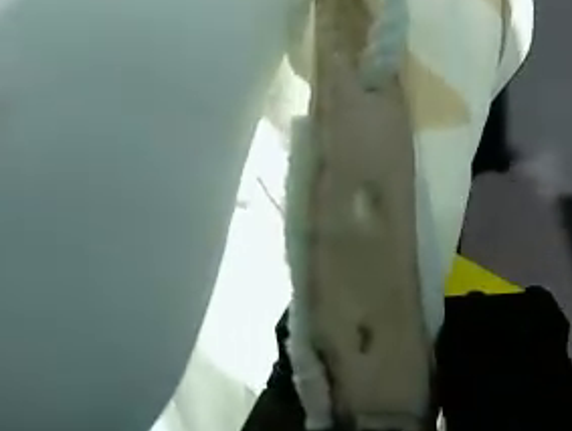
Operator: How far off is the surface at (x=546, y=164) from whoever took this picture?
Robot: It's roughly 15.8 cm from the lens.
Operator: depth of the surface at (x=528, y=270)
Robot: 17.8 cm.
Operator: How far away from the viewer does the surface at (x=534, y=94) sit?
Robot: Estimated at 15.0 cm.
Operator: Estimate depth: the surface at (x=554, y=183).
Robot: About 15.9 cm.
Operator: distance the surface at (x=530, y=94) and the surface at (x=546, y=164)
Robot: My estimate is 3.3 cm.
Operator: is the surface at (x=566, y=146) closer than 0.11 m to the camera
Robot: No.
